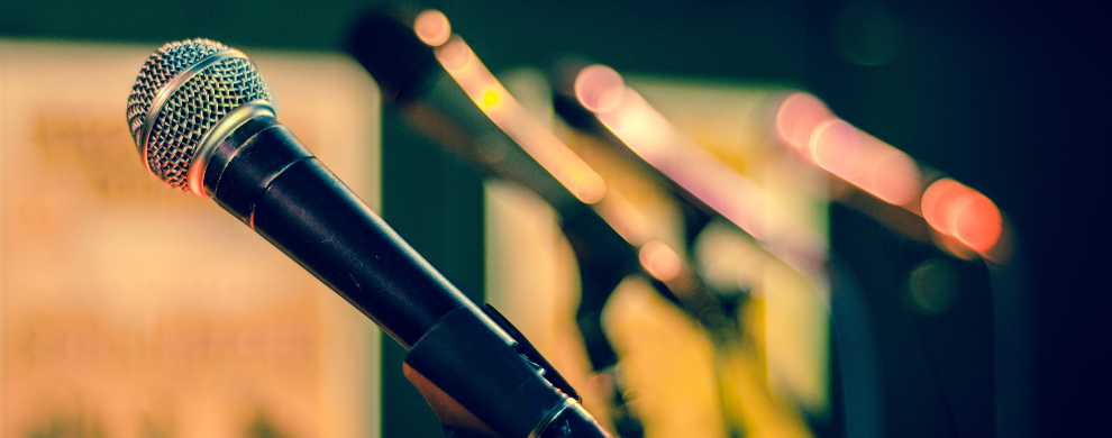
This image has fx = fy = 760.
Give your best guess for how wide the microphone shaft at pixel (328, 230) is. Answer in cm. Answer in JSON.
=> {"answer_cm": 2.9}
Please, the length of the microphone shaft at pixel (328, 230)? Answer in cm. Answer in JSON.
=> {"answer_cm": 11.5}
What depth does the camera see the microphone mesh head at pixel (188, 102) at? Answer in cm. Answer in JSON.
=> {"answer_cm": 25.8}
